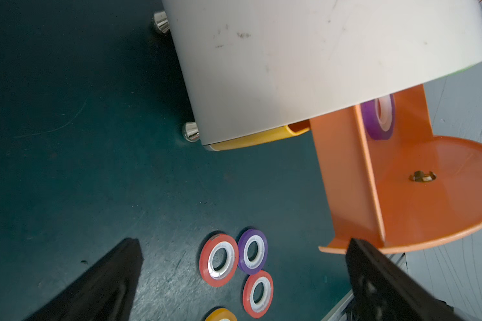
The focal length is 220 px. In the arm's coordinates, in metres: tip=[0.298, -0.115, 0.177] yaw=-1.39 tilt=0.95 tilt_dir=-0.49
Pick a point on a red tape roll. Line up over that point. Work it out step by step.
Red tape roll: pixel (217, 277)
Going straight down, the gripper lands at: (138, 214)
Offset right in the picture ≈ 0.096 m
Offset up in the picture ≈ -0.075 m
Picture right, in the arm's axes = (cos(yaw), sin(yaw)) = (cos(-1.39), sin(-1.39)) = (0.180, -0.984)
Picture up, in the arm's axes = (-sin(yaw), cos(yaw)) = (0.984, 0.180)
Move = offset right · picture right + offset up · picture up = 0.096 · (0.180, -0.984) + (-0.075) · (0.984, 0.180) = (-0.057, -0.108) m
Target = tip + move = (0.298, -0.115) + (-0.057, -0.108) = (0.241, -0.223) m
Distance to move = √((-0.057)² + (-0.108)²) = 0.122 m
Lined up before the move (within 0.02 m)? 0.122 ≥ 0.02, so no
